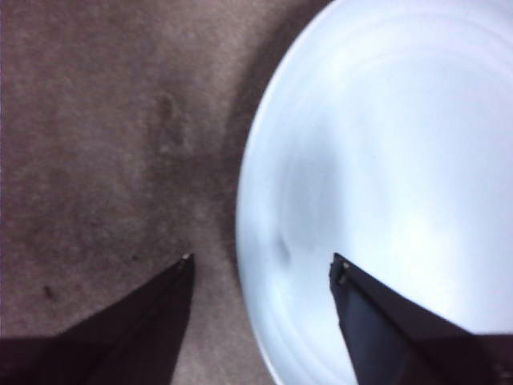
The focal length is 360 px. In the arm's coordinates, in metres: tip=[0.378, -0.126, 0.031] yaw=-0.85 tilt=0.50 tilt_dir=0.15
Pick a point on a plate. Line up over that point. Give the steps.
Plate: at (385, 160)
Where the gripper would land: (254, 273)
Gap right in the image ≈ 0.059 m
Gap up in the image ≈ 0.045 m
Image right, in the arm's axes = (cos(yaw), sin(yaw)) = (cos(-0.85), sin(-0.85)) = (0.660, -0.751)
Image up, in the arm's axes = (-sin(yaw), cos(yaw)) = (0.751, 0.660)
Move = gap right · image right + gap up · image up = 0.059 · (0.660, -0.751) + 0.045 · (0.751, 0.660) = (0.073, -0.015) m
New position = tip + move = (0.378, -0.126) + (0.073, -0.015) = (0.451, -0.141) m
Length of the move = √(0.073² + (-0.015)²) = 0.075 m
Lined up already (within 0.02 m)? 0.075 ≥ 0.02, so no
